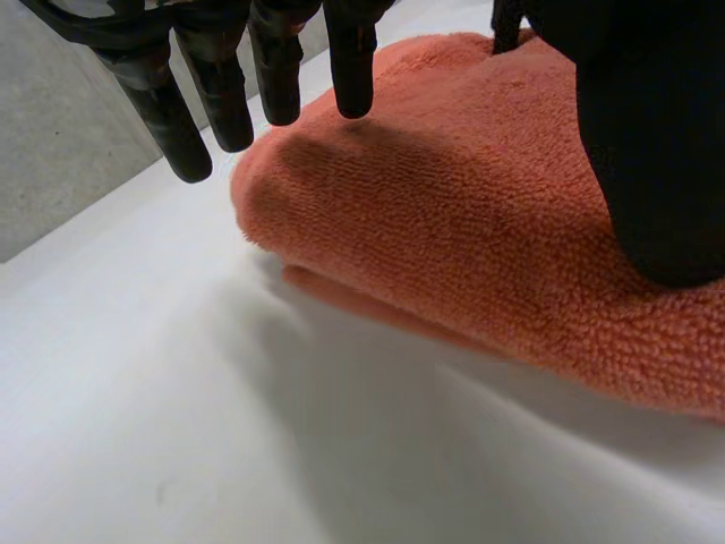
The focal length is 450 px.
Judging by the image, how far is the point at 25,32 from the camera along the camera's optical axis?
0.49 m

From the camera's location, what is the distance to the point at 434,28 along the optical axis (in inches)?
19.83

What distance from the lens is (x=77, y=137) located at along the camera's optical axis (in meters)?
0.54

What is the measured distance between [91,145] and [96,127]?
24 millimetres

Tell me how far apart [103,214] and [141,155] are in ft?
0.42

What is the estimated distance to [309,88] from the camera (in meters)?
0.54

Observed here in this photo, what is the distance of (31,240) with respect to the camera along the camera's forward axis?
1.775 feet

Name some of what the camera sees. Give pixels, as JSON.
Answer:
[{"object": "orange towel", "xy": [476, 238]}]

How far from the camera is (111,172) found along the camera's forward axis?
22.56 inches

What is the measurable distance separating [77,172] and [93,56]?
0.14m

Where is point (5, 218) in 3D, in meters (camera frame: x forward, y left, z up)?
(0.521, 0.424, 0.068)

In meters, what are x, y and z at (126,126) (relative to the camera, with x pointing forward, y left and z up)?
(0.569, 0.306, 0.193)

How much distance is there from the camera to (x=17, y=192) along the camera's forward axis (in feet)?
1.71

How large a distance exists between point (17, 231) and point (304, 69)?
1.413 feet

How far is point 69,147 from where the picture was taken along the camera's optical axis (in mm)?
540
